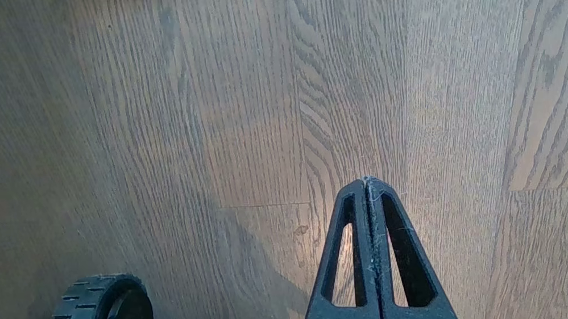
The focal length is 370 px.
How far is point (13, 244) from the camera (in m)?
0.514
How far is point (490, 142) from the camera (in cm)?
44.0
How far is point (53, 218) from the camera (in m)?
0.496
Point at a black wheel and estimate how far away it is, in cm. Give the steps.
Pixel: (103, 311)
Edges: (55, 311), (152, 310)
Size in pixels = √((152 - 55)² + (311 - 310)²) = 97 px
True size ≈ 11.9 cm
Distance = focal length × true size / size in pixels = 370 × 11.9 / 97 = 45.4 cm
